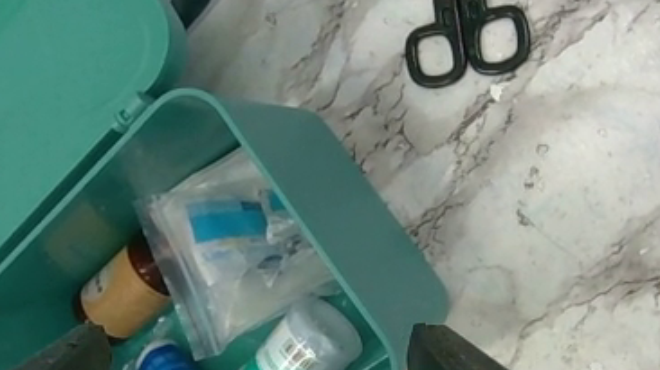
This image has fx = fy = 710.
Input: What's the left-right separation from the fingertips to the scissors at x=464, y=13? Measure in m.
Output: 0.098 m to the right
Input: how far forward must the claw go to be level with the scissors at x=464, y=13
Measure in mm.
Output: 238 mm
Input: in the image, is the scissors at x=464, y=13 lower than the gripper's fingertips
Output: no
